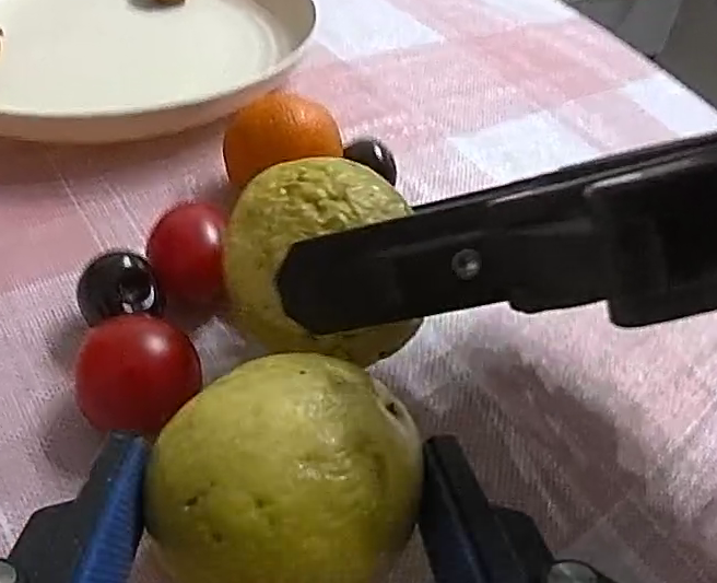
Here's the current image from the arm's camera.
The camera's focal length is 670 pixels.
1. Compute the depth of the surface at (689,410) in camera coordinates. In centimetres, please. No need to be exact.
21
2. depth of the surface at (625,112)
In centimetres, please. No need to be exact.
34
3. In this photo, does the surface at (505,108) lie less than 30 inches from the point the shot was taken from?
yes
